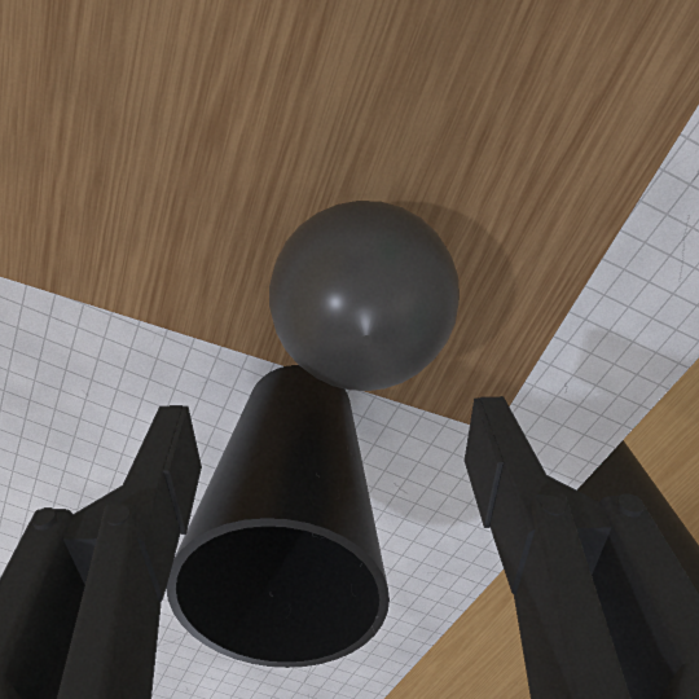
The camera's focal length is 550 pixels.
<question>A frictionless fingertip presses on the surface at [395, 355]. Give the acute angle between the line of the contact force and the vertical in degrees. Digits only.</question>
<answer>21</answer>
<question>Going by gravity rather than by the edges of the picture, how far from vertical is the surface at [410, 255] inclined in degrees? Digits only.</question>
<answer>40</answer>
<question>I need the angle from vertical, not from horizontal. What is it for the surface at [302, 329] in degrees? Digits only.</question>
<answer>53</answer>
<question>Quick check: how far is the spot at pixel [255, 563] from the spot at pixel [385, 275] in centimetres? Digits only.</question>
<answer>12</answer>
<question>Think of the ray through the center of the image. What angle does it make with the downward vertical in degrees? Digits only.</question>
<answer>29</answer>
